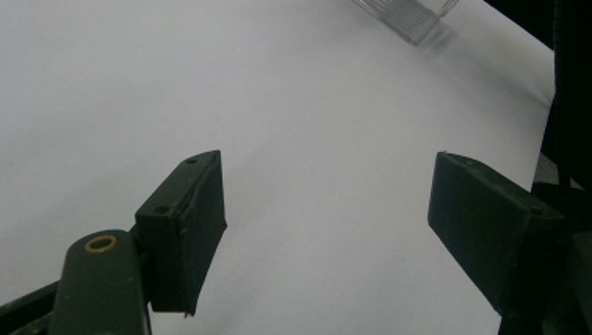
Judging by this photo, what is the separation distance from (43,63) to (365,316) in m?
0.225

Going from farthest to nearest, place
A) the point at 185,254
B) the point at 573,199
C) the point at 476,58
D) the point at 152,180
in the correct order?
the point at 476,58 → the point at 573,199 → the point at 152,180 → the point at 185,254

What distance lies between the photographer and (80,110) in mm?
181

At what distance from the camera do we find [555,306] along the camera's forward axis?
71mm

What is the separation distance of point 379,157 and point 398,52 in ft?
0.455

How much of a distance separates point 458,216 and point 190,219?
7.1 cm

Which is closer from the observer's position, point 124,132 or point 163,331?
point 163,331

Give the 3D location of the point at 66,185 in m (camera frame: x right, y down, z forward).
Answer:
(-0.108, 0.009, 0.158)

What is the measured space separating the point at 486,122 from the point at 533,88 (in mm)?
128

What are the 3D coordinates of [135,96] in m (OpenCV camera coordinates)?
(-0.094, -0.042, 0.198)

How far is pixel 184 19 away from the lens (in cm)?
24.8

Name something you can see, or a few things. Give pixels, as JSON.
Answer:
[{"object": "clear tray", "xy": [400, 10]}]

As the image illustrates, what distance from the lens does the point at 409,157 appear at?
0.254m

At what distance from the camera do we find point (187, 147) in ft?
0.630

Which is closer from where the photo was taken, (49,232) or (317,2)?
(49,232)

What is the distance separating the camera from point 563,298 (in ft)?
0.226

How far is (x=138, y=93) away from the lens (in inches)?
7.87

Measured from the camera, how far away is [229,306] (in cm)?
15.6
